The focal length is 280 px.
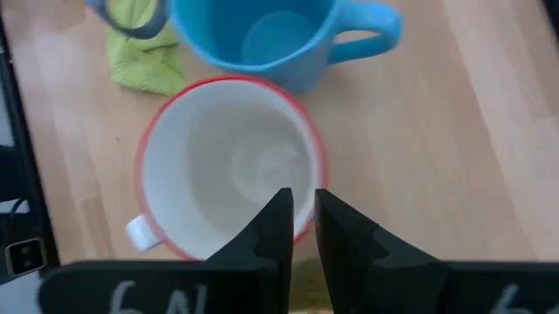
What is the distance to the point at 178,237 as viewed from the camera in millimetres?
115

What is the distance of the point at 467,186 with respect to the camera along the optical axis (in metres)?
0.33

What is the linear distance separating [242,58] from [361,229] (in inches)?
6.94

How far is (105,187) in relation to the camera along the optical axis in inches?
16.11

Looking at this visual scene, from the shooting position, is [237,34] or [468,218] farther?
[468,218]

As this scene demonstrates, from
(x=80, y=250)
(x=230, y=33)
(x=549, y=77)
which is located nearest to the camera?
(x=230, y=33)

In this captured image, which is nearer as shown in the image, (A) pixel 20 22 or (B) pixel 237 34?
(B) pixel 237 34

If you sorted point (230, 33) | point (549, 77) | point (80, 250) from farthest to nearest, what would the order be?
1. point (80, 250)
2. point (549, 77)
3. point (230, 33)

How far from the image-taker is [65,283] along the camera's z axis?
1.35 inches

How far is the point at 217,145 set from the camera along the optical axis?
130mm

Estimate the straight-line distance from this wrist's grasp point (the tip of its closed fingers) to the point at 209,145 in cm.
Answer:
5.1

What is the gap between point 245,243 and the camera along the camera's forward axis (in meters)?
0.07

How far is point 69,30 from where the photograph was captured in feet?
1.40

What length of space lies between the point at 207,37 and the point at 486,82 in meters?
0.34

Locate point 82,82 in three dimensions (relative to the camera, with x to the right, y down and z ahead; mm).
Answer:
(-293, -111, 420)

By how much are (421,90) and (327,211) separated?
0.32 metres

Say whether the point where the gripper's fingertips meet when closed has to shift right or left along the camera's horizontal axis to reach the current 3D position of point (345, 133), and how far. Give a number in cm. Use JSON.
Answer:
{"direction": "right", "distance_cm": 7.4}

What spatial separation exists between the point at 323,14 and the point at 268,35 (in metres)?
0.04

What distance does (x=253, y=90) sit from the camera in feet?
0.36

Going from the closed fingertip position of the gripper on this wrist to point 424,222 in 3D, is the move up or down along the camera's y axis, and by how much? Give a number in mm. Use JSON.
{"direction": "down", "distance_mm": 62}

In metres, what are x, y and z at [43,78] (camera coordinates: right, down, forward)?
(-0.361, -0.119, 0.431)

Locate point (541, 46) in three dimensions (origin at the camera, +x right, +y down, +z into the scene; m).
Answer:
(0.305, -0.127, 0.326)

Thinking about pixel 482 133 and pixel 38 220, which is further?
pixel 38 220

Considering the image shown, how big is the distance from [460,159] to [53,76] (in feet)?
1.91

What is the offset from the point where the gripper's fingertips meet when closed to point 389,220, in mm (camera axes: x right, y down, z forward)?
(125, 60, 237)

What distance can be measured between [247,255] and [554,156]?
0.41 metres

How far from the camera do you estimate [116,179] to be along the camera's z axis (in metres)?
0.41
